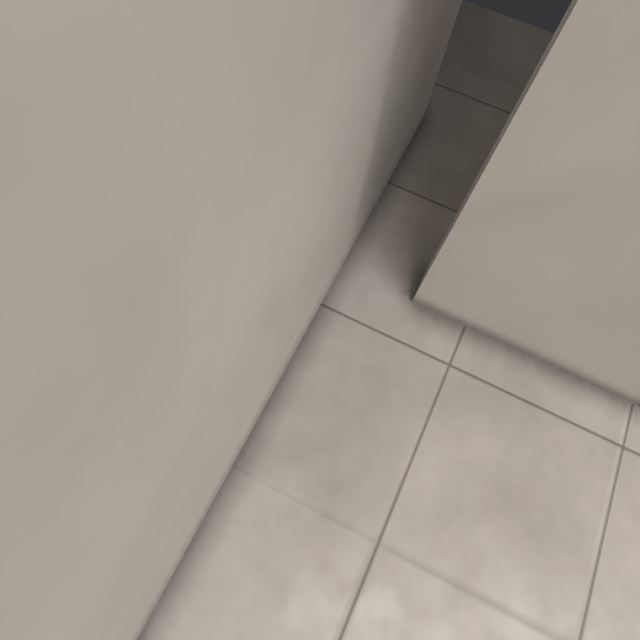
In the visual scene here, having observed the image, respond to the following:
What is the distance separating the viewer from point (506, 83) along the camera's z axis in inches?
42.66

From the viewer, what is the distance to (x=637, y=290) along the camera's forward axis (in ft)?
1.93

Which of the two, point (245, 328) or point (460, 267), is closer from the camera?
point (245, 328)

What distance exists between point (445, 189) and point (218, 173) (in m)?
0.78

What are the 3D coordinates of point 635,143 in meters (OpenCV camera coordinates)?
(0.284, -0.159, 0.438)

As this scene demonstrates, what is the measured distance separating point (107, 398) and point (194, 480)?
12.29 inches

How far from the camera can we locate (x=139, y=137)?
185 millimetres

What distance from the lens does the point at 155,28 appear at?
16.7 centimetres

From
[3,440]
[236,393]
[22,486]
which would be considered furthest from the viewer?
[236,393]

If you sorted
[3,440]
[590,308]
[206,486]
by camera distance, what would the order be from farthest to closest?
[590,308], [206,486], [3,440]

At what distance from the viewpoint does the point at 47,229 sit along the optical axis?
161 millimetres

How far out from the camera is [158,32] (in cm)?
16.9

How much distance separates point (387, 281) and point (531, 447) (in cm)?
35.9

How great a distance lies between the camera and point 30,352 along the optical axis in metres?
0.18

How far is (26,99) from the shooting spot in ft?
0.43

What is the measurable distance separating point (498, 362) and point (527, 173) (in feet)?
1.27

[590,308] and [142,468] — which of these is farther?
[590,308]

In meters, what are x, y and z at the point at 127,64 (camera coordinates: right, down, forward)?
(-0.064, -0.085, 0.162)

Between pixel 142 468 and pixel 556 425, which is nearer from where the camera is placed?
pixel 142 468

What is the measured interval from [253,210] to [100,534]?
0.811 feet

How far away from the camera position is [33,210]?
0.15 m

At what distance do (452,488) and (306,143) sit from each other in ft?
1.88

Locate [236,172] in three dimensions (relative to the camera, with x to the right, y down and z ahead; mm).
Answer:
(-48, -85, 280)
